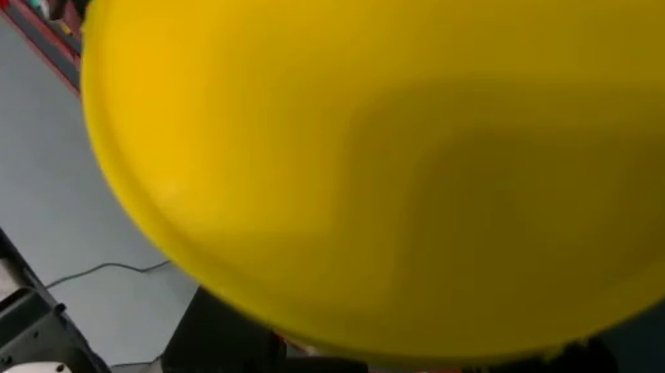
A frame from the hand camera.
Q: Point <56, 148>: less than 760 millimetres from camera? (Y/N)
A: N
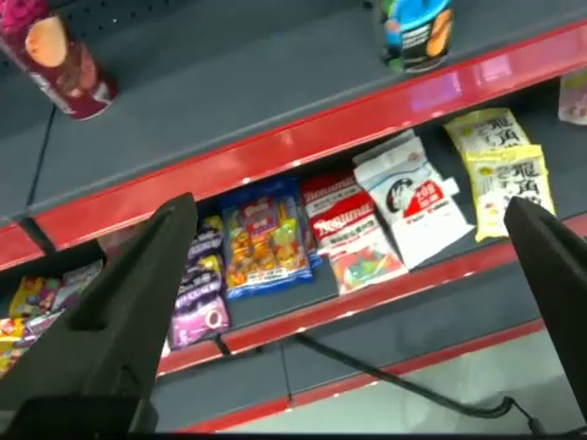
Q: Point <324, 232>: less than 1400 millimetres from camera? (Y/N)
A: Y
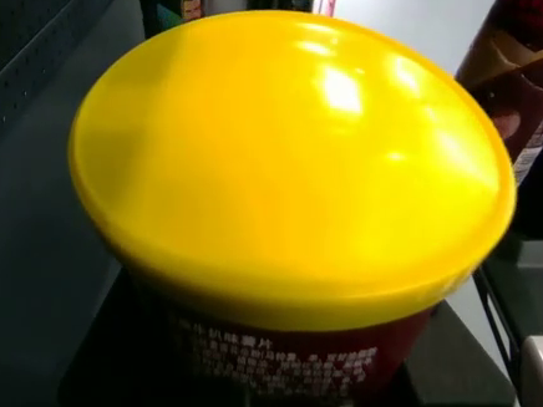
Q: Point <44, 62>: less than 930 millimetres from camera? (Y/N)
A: Y
